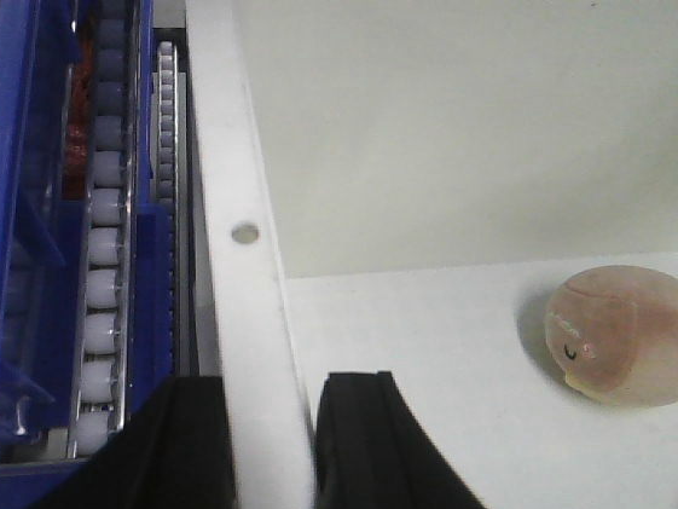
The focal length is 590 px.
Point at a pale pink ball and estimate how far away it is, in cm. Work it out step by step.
Position in the image: (614, 333)
Endpoints: (610, 266), (610, 406)
Size in the image = 406 − 266 = 140 px
Real size ≈ 7.9 cm
Distance from the camera = focal length × real size / size in the image = 590 × 7.9 / 140 = 33.3 cm
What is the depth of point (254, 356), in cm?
11.5
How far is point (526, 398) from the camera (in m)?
0.35
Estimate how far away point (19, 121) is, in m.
0.29
